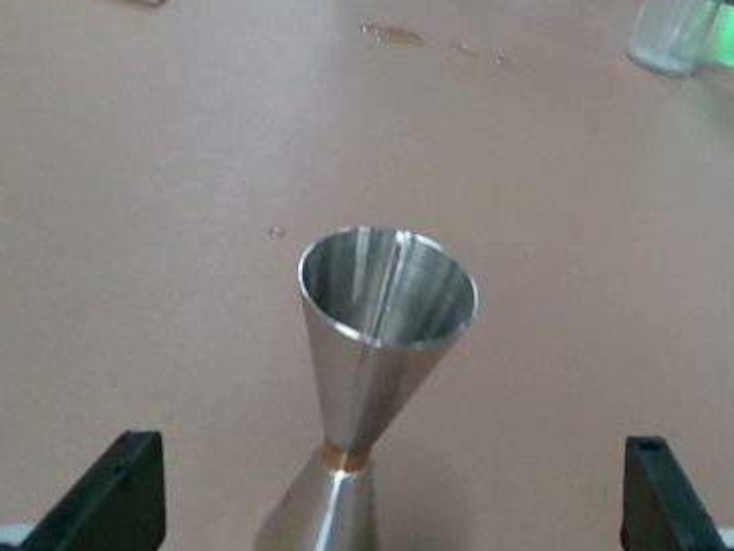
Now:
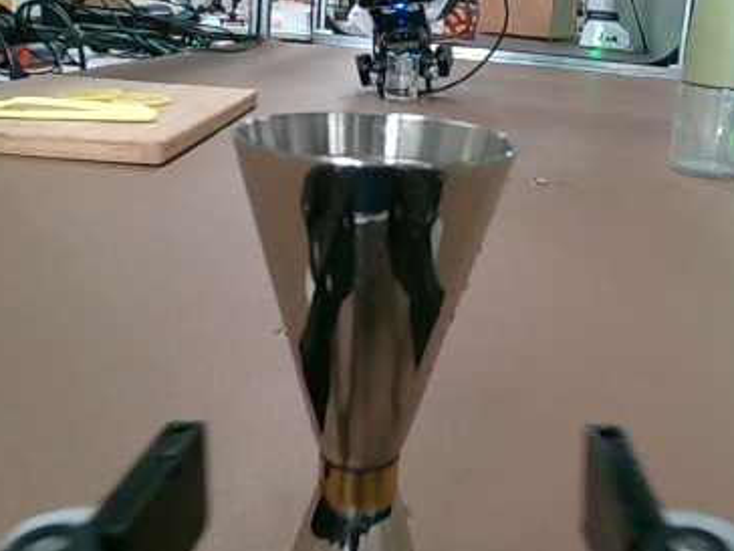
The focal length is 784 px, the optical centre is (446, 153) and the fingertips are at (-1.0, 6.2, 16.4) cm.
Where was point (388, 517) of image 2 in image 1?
[368, 468]
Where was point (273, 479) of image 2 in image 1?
[274, 382]
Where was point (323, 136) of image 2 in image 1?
[350, 275]
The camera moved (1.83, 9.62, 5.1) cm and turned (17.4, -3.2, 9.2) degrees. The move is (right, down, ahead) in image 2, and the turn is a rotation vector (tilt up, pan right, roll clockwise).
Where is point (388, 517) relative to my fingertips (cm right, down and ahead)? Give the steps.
Same point in image 1: (368, 468)
Lens distortion: small
Corrected for the turn = (368, 468) rotated by (-17.4, 3.2, -9.2) degrees = (484, 799)
Shift in y = 799 − 517 = 282 px
Pixels from centre = 799 − 153 = 646 px
Depth = (focal length × move down − pixels from centre × move ahead) ÷ shift = (784 × 9.62 − 646 × 5.1) ÷ 282 = (7542.08 − 3294.6) ÷ 282 = 4247.48 ÷ 282 = 15.1 cm
Right of the camera = (x − centre x) × depth ÷ focal length = (388 − 446) × 15.1 ÷ 784 = -1.1 cm
Down from the camera = (y − centre y) × depth ÷ focal length = (517 − 153) × 15.1 ÷ 784 = 7.0 cm
Offset = (right, down, depth) − fingertips = (-1.1, 7.0, 15.1) − (-1.0, 6.2, 16.4) = (-0.1, 0.8, -1.3) cm
Between the fingers? yes
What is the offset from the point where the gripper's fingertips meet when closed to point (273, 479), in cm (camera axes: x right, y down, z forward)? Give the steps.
Same point in image 1: (274, 382)
Lens distortion: small
Corrected for the turn = (274, 382) rotated by (-17.4, 3.2, -9.2) degrees = (362, 697)
Shift in y = 697 − 479 = 218 px
Pixels from centre = 697 − 153 = 544 px
Depth = (focal length × move down − pixels from centre × move ahead) ÷ shift = (784 × 9.62 − 544 × 5.1) ÷ 218 = (7542.08 − 2774.4) ÷ 218 = 4767.68 ÷ 218 = 21.9 cm
Right of the camera = (x − centre x) × depth ÷ focal length = (273 − 446) × 21.9 ÷ 784 = -4.8 cm
Down from the camera = (y − centre y) × depth ÷ focal length = (479 − 153) × 21.9 ÷ 784 = 9.1 cm
Offset = (right, down, depth) − fingertips = (-4.8, 9.1, 21.9) − (-1.0, 6.2, 16.4) = (-3.8, 2.9, 5.5) cm
Between the fingers? no
